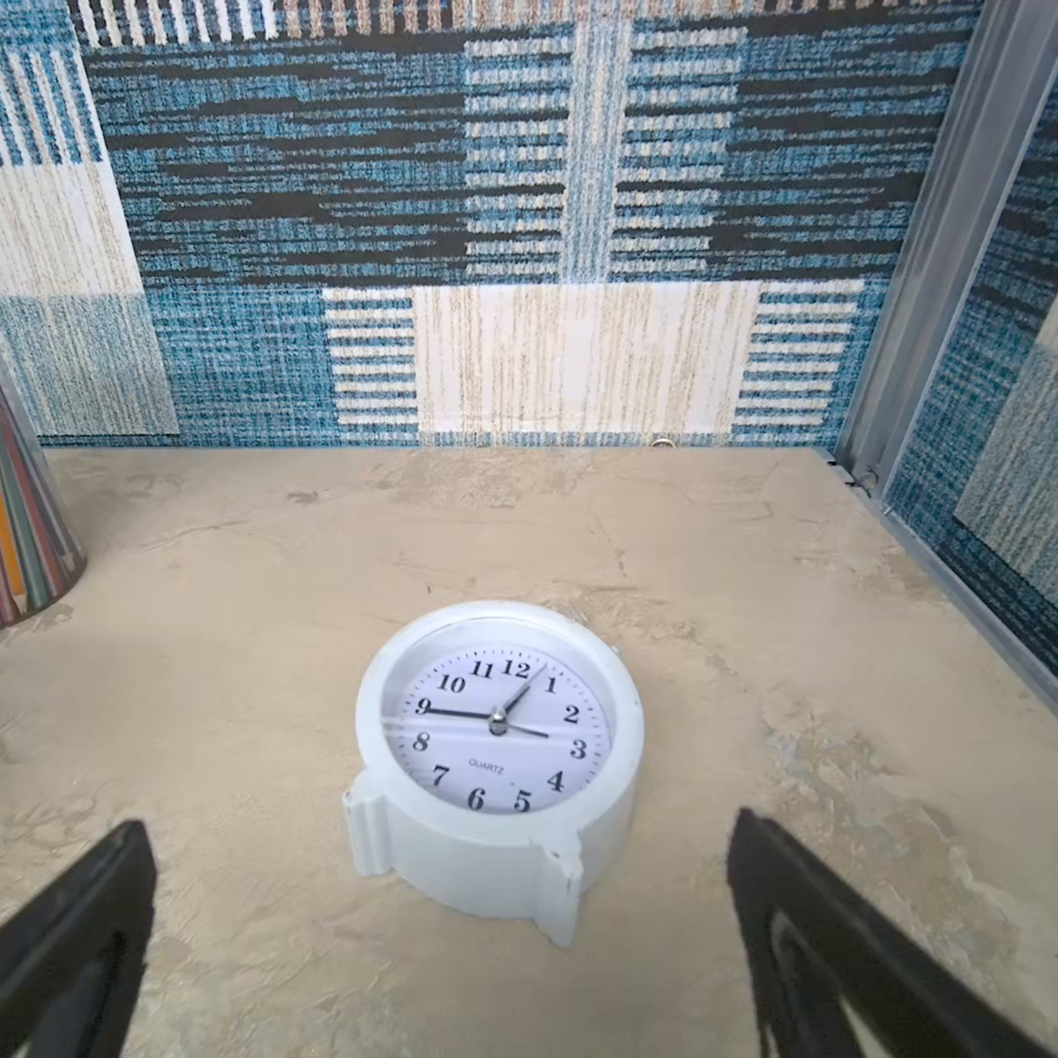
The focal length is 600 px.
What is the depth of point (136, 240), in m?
0.445
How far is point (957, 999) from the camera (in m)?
0.062
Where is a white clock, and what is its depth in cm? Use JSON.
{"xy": [500, 718], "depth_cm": 22.8}
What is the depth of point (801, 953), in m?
0.080
